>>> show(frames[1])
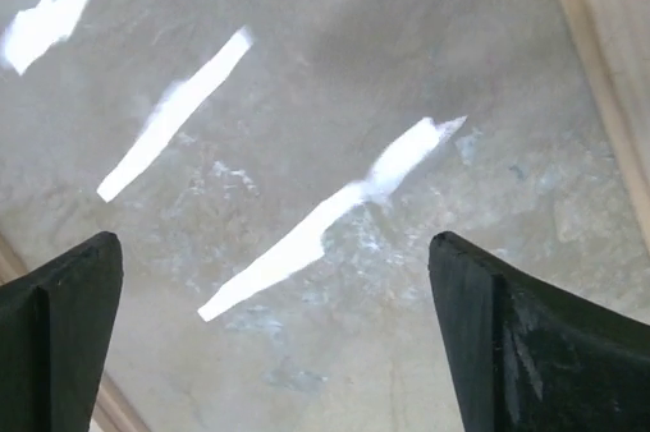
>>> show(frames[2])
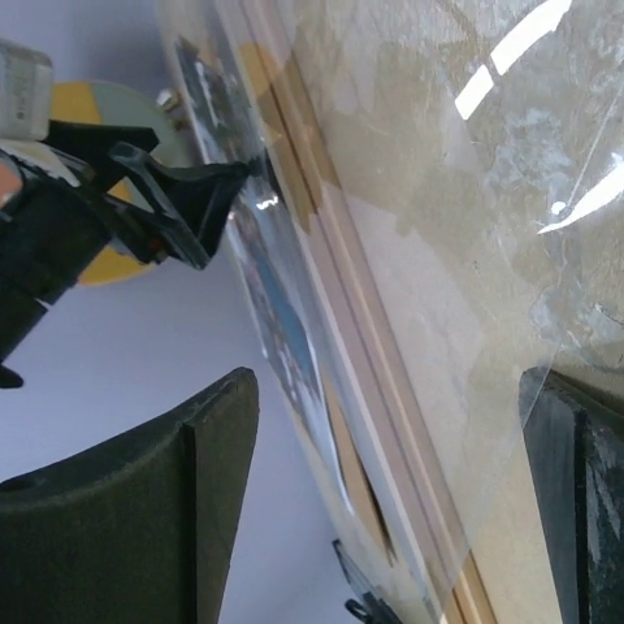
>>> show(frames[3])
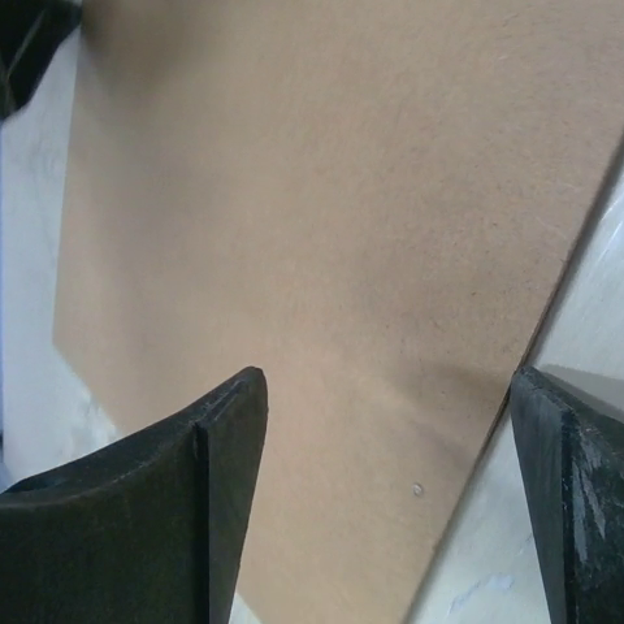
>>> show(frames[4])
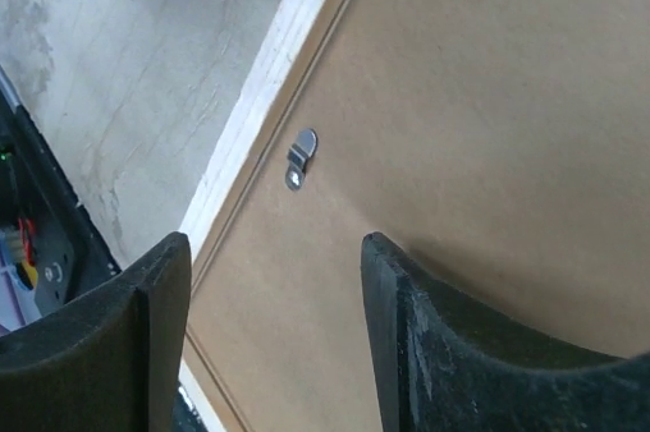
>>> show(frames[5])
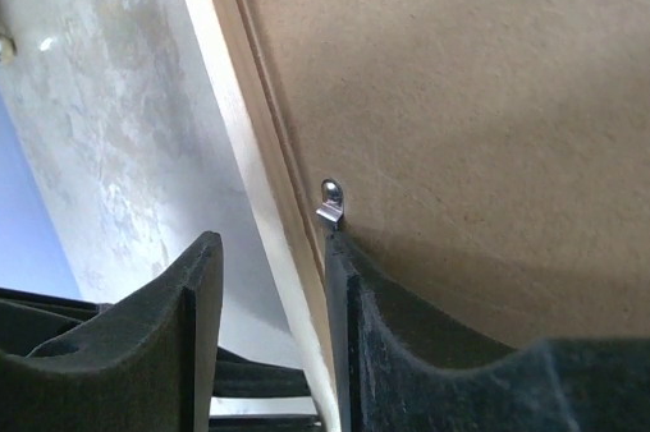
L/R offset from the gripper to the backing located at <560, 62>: 4.7 centimeters right
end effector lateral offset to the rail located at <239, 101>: 0.9 centimeters left
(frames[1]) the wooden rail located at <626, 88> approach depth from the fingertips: 3.9 centimeters
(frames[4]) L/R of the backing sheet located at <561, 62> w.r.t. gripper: right
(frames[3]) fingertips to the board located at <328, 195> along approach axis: 7.2 centimeters
